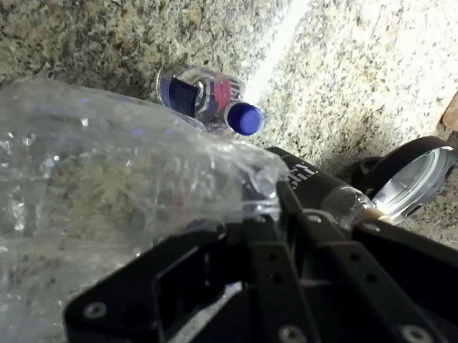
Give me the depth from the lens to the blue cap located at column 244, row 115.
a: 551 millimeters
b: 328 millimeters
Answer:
b
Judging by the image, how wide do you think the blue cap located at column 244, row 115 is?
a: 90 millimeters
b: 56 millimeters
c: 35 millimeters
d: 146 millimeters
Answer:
c
